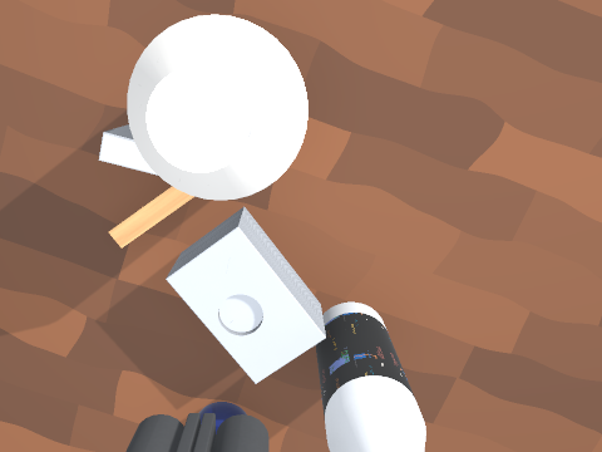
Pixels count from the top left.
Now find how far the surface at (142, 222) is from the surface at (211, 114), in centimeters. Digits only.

16.9

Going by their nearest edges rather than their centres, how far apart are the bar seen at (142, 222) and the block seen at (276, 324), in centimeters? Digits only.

2.2

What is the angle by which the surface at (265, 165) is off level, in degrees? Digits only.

55

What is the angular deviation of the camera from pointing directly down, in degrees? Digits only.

16

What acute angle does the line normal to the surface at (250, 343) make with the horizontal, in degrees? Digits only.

90

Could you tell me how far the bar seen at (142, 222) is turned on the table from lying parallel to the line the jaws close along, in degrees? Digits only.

35

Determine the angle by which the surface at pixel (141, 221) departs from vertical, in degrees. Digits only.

90

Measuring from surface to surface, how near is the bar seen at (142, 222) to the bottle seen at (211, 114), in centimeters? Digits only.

1.3

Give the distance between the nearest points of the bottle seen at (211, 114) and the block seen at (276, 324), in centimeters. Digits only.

2.7

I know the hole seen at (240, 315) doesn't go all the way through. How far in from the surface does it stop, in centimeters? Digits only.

0.4

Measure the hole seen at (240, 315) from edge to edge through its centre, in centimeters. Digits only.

2.4

